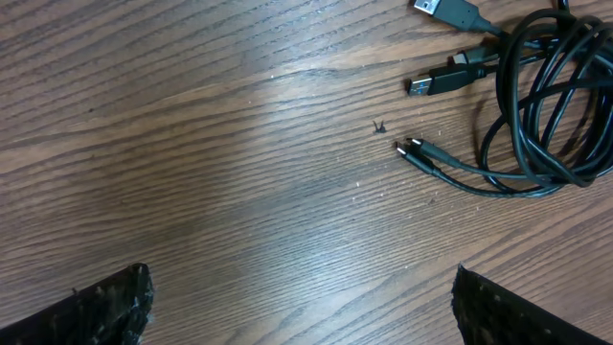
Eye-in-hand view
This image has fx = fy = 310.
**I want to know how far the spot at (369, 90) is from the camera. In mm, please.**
191 millimeters

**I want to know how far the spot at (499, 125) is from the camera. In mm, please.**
195 millimeters

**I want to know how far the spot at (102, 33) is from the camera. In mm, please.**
158 millimeters

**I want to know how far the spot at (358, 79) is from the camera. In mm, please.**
188 millimeters

